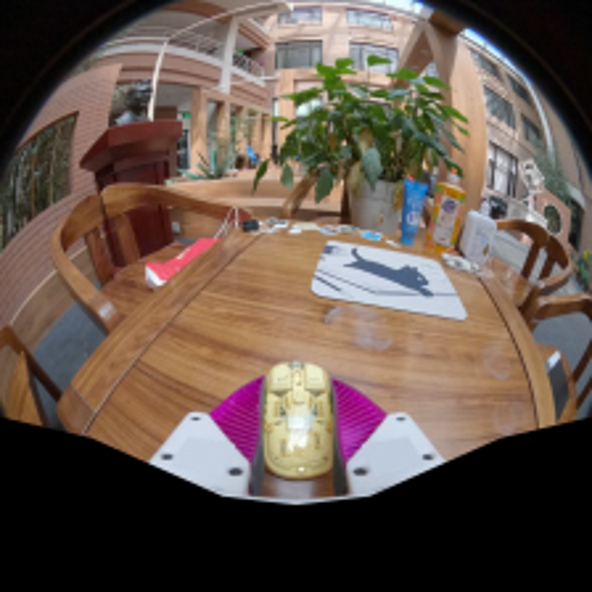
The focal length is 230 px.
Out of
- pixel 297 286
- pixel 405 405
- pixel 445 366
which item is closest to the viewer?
pixel 405 405

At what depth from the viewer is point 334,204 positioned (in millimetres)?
1597

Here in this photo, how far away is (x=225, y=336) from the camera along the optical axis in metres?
0.258

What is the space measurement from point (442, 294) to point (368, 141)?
725 mm

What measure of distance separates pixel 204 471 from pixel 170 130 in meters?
1.763

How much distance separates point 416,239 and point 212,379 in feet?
1.919

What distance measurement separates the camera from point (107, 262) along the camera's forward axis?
26.82 inches

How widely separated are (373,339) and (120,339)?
0.328 metres

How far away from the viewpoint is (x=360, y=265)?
407mm

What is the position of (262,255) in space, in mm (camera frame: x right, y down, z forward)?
(-64, -77, 433)

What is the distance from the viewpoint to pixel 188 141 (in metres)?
4.328

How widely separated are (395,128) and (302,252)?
775 millimetres

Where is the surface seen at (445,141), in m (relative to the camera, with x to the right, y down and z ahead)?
(1.067, -1.103, 1.090)

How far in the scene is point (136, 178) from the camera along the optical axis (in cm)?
106.3

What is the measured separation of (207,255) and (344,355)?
0.328 meters

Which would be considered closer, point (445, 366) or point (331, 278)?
point (445, 366)

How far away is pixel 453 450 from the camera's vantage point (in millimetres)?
135

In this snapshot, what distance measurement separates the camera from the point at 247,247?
46.2 centimetres

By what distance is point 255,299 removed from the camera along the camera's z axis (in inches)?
12.54

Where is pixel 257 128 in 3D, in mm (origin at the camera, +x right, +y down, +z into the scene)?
(-1078, -4651, 5124)

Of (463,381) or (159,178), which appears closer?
(463,381)

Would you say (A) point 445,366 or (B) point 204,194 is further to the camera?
(B) point 204,194

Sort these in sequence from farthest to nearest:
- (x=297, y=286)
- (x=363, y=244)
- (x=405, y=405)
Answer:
(x=363, y=244), (x=297, y=286), (x=405, y=405)
